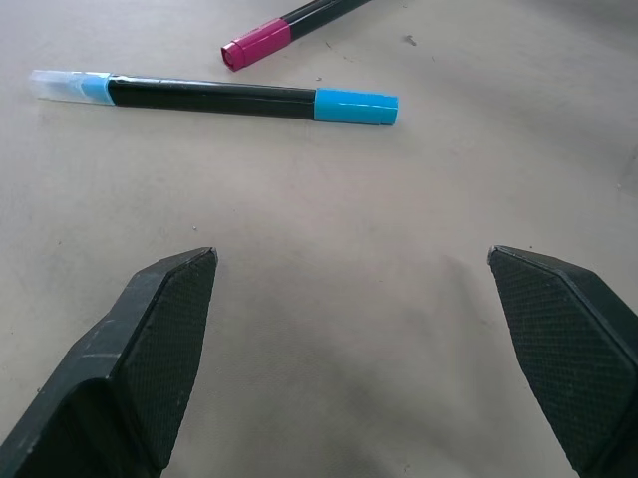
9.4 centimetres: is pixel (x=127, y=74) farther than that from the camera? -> yes
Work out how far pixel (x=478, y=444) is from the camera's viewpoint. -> 8.9 centimetres
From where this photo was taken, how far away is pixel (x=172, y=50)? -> 16.4 centimetres
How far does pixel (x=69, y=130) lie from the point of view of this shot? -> 13.8 centimetres
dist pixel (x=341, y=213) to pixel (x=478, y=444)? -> 7.2 centimetres
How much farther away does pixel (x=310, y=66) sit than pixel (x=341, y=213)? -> 3.7 centimetres
